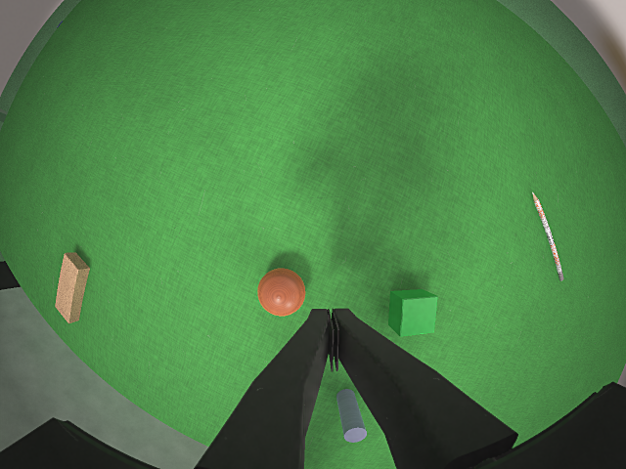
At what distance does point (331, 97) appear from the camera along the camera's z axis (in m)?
0.212

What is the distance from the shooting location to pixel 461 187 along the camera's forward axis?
21.3cm

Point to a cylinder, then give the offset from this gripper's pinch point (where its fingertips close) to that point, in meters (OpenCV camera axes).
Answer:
(350, 416), offset (0.021, 0.096, 0.024)

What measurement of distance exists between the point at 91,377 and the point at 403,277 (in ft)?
2.436

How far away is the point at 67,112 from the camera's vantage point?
20.4 centimetres

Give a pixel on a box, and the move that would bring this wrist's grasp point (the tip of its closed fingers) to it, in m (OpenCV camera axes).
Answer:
(71, 286), offset (-0.285, 0.005, 0.041)

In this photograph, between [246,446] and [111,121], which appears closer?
[246,446]

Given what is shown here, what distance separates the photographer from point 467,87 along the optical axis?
0.710ft

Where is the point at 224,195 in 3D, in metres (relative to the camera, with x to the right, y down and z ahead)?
(-0.079, -0.034, 0.208)

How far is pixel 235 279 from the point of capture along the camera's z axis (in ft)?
0.677

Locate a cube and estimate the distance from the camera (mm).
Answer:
(412, 312), 177 mm

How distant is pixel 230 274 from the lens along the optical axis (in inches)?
8.13

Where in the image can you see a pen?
(549, 236)

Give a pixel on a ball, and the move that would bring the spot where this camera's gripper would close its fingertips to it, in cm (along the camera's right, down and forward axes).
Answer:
(281,291), offset (-3.3, -1.4, 3.1)

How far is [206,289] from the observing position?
206mm

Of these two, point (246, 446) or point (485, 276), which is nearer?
point (246, 446)

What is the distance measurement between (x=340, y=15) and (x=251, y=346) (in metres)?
0.381

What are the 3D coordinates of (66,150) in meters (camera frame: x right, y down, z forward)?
(-0.341, -0.115, 0.203)

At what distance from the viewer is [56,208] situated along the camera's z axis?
0.660 ft

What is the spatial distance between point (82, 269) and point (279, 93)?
0.286 m

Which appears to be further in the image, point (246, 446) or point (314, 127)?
point (314, 127)

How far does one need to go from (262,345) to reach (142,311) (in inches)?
5.19
